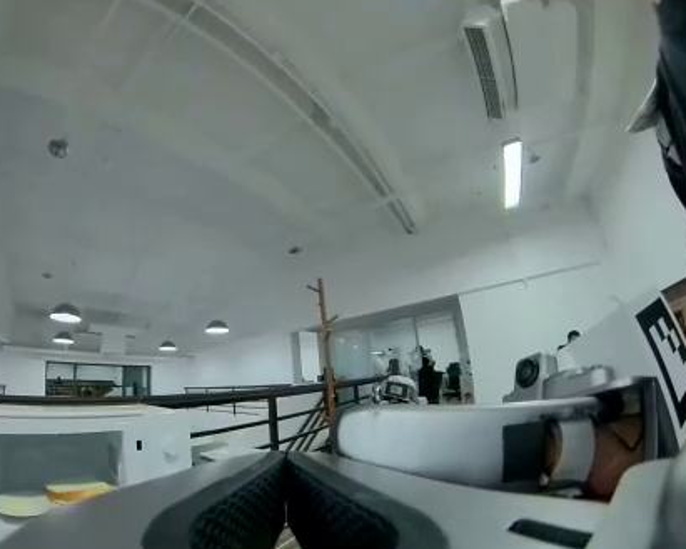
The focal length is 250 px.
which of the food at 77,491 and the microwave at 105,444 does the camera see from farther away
the microwave
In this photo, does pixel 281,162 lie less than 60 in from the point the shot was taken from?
no
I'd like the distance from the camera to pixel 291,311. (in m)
4.900 m
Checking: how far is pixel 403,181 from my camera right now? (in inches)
136.2 in
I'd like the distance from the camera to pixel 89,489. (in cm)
21.6 cm
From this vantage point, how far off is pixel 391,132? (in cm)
276.4 cm
